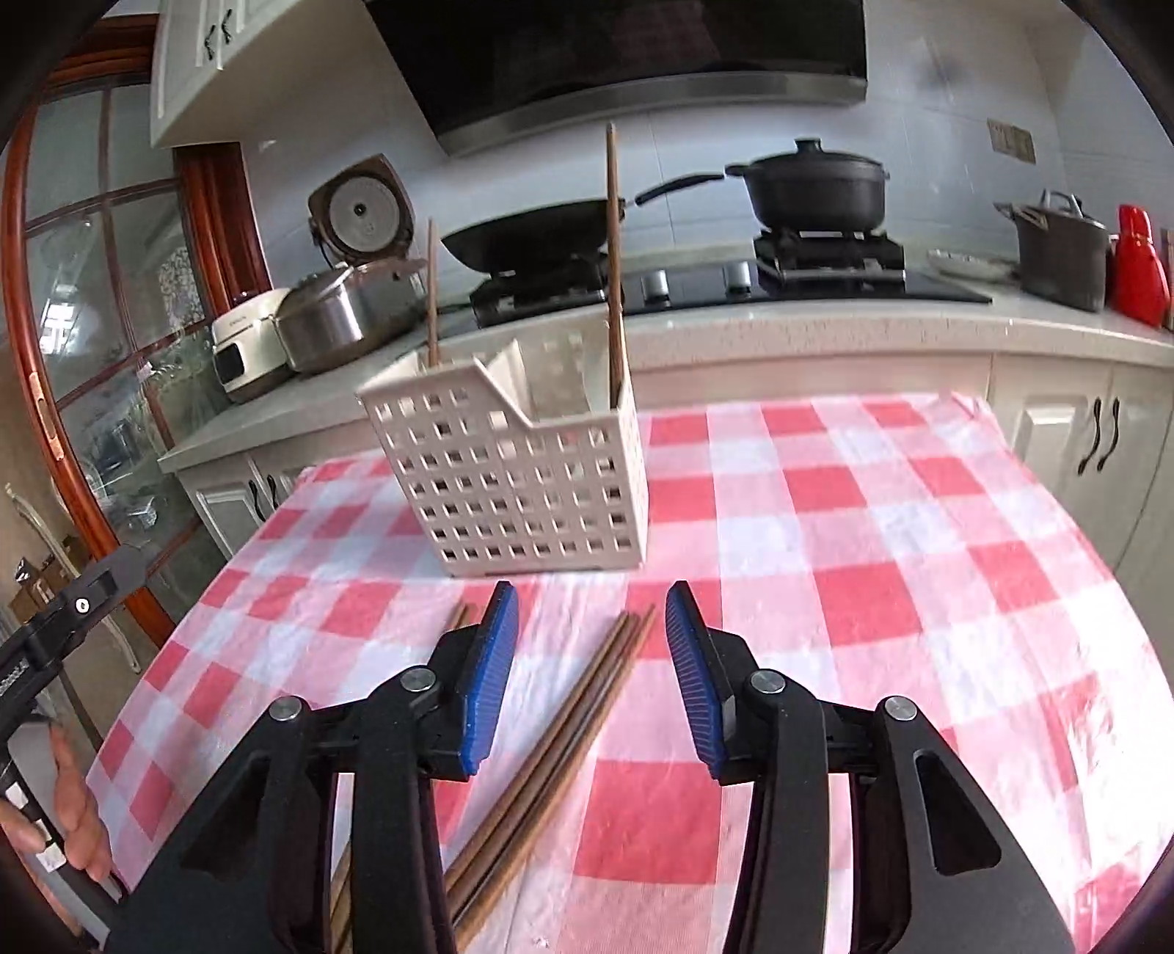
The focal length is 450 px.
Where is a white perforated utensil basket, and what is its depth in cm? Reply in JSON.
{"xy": [515, 465], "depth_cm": 24.9}
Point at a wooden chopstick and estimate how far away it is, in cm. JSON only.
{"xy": [544, 813], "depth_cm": 15.5}
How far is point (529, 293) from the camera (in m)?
0.648
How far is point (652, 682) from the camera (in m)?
0.210
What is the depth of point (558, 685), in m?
0.220
